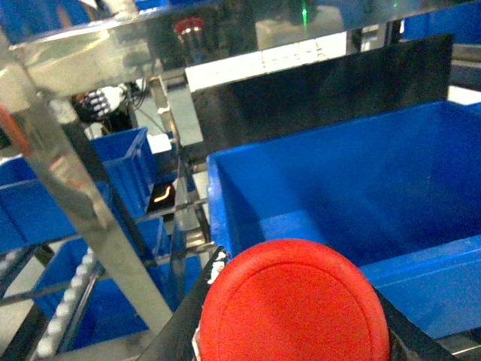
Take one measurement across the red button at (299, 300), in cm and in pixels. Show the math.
True size ≈ 3.8 cm
Edges: (205, 300), (379, 300)
Size in the image = 379 - 205 = 174 px
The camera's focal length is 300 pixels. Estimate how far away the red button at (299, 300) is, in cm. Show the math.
Distance from the camera = focal length * true size / size in the image = 300 * 3.8 / 174 = 6.6 cm
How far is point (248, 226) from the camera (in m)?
0.618
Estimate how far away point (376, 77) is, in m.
0.545
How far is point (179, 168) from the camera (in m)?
0.986
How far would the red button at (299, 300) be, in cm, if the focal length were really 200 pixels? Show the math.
Distance from the camera = focal length * true size / size in the image = 200 * 3.8 / 174 = 4.4 cm
